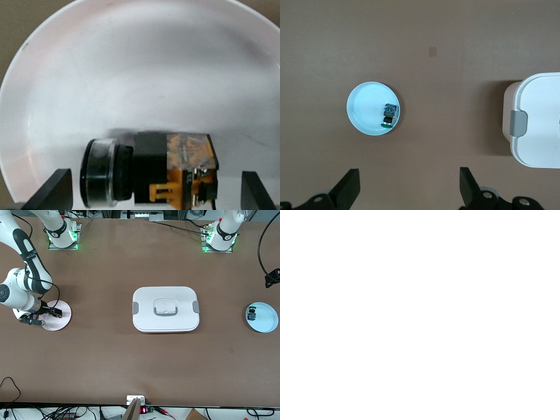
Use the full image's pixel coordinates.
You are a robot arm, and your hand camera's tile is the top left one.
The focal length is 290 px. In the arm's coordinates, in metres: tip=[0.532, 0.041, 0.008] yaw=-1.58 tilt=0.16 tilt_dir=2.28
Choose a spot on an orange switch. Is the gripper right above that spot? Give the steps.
Orange switch: pixel (155, 173)
Spot straight below the gripper: (159, 178)
Error right in the image ≈ 0.002 m
Error up in the image ≈ 0.017 m
Image right, in the arm's axes = (cos(yaw), sin(yaw)) = (cos(-1.58), sin(-1.58)) = (-0.009, -1.000)
Image up, in the arm's axes = (-sin(yaw), cos(yaw)) = (1.000, -0.009)
Move = error right * image right + error up * image up = 0.002 * (-0.009, -1.000) + 0.017 * (1.000, -0.009) = (0.017, -0.002) m
Goal = tip + move = (0.532, 0.041) + (0.017, -0.002) = (0.549, 0.039) m
Length of the move = sqrt(0.017^2 + (-0.002)^2) = 0.017 m
Lined up (within 0.02 m)? 0.017 < 0.02, so yes
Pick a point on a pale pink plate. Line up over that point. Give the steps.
Pale pink plate: pixel (161, 57)
Spot straight below the gripper: (159, 178)
Error right in the image ≈ 0.000 m
Error up in the image ≈ 0.067 m
Image right, in the arm's axes = (cos(yaw), sin(yaw)) = (cos(-1.58), sin(-1.58)) = (-0.009, -1.000)
Image up, in the arm's axes = (-sin(yaw), cos(yaw)) = (1.000, -0.009)
Move = error right * image right + error up * image up = 0.000 * (-0.009, -1.000) + 0.067 * (1.000, -0.009) = (0.067, -0.001) m
Goal = tip + move = (0.532, 0.041) + (0.067, -0.001) = (0.599, 0.040) m
Length of the move = sqrt(0.067^2 + (-0.001)^2) = 0.067 m
Lined up already (within 0.02 m)? 0.067 >= 0.02, so no
